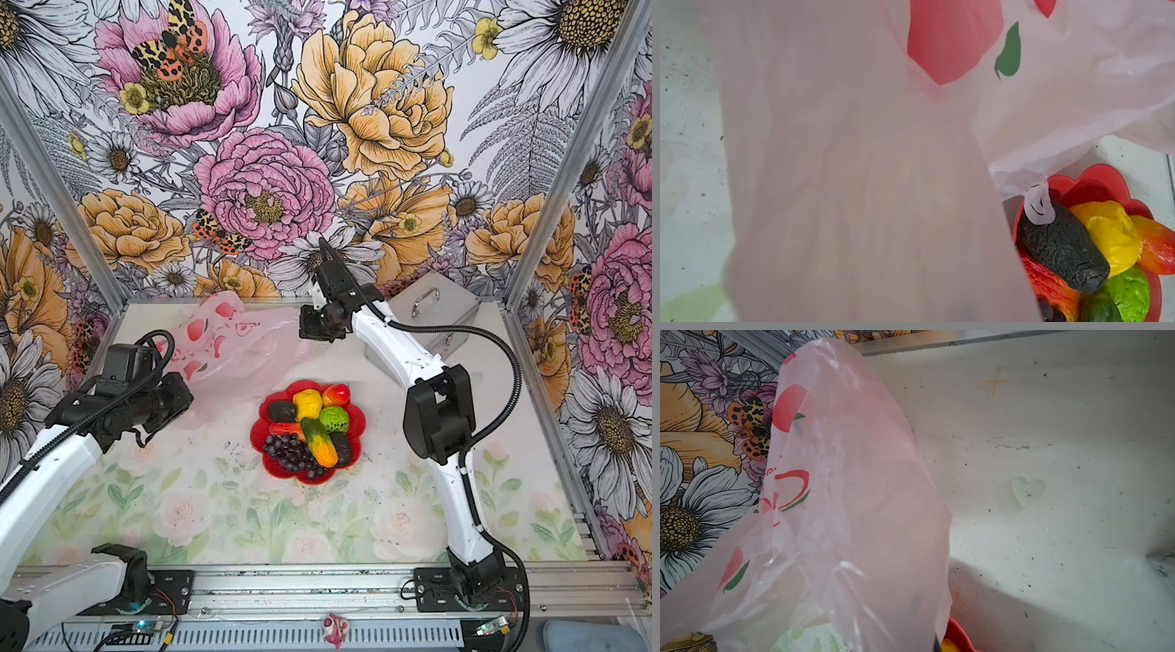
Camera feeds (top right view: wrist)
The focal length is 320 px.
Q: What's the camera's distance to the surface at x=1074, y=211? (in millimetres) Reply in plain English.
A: The estimated depth of the surface at x=1074, y=211 from the camera is 298 mm.
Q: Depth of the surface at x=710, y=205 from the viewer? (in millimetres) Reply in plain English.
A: The distance from the camera to the surface at x=710, y=205 is 233 mm.
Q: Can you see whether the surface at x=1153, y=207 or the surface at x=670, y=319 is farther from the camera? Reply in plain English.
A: Between the surface at x=670, y=319 and the surface at x=1153, y=207, the one that lies farther from the camera is the surface at x=1153, y=207.
